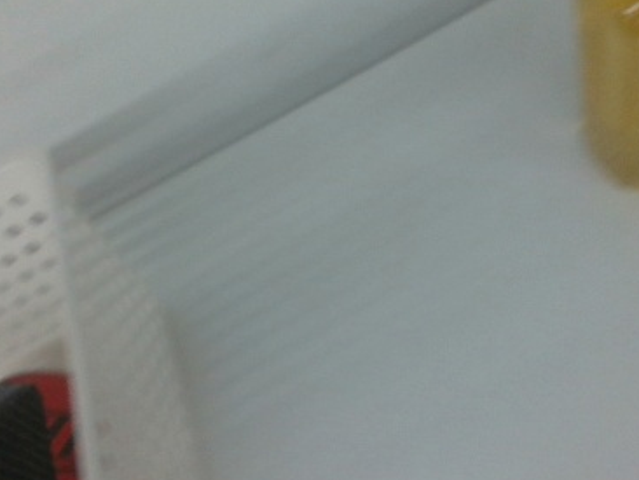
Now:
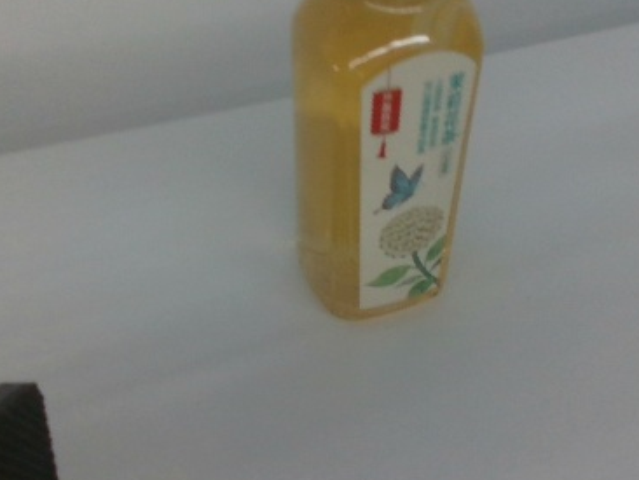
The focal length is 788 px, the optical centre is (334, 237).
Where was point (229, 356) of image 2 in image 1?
[550, 233]
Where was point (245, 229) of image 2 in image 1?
[533, 119]
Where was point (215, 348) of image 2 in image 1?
[537, 227]
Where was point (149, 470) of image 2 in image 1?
[515, 326]
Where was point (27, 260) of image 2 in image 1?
[373, 179]
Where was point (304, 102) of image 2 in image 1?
[592, 43]
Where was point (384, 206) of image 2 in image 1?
out of view
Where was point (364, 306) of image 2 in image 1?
out of view
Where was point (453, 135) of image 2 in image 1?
out of view
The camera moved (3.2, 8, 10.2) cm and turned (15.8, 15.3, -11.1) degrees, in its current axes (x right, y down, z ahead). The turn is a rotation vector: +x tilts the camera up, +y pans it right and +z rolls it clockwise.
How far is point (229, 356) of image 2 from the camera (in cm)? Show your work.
Same point in image 1: (550, 233)
Lens distortion: small
With the camera's turn undone = (550, 233) rotated by (-15.8, -15.3, 11.1) degrees = (314, 474)
Parallax in y = 474 - 356 = 118 px
Pixels from centre = 474 - 237 = 237 px
Depth = (focal length · move down - pixels from centre · move ahead) / parallax = (788 · 8 - 237 · 10.2) / 118 = (6304 - 2417.4) / 118 = 3886.6 / 118 = 32.9 cm
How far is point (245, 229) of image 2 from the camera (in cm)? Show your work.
Same point in image 1: (533, 119)
Lens distortion: small
With the camera's turn undone = (533, 119) rotated by (-15.8, -15.3, 11.1) degrees = (316, 357)
Parallax in y = 357 - 229 = 128 px
Pixels from centre = 357 - 237 = 120 px
Depth = (focal length · move down - pixels from centre · move ahead) / parallax = (788 · 8 - 120 · 10.2) / 128 = (6304 - 1224) / 128 = 5080 / 128 = 39.7 cm
